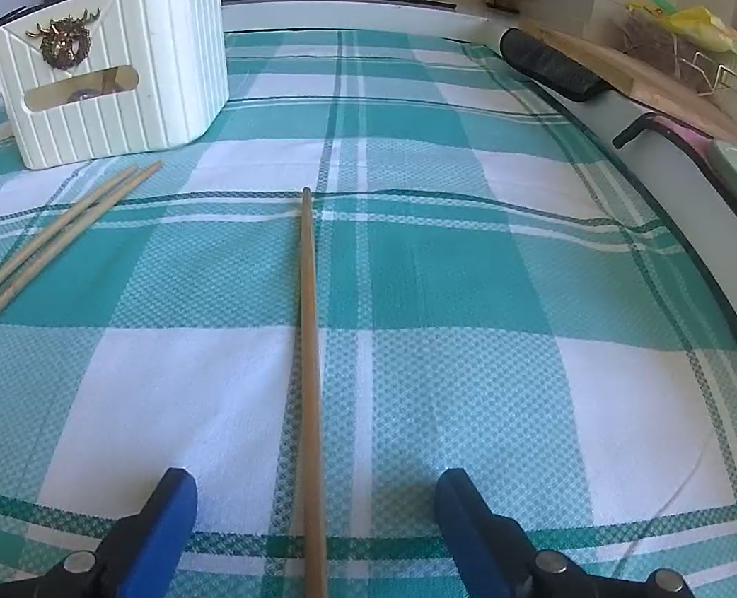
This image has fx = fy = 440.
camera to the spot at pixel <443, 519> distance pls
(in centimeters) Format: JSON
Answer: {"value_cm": 9.9}
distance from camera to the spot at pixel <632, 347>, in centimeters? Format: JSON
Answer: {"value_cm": 16.2}
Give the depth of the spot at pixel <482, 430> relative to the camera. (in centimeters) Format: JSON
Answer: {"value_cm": 13.0}
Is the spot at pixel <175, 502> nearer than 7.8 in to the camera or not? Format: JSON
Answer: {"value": true}
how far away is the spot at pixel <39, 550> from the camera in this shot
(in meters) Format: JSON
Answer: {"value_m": 0.083}
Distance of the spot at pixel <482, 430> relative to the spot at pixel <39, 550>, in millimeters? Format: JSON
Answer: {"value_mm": 143}
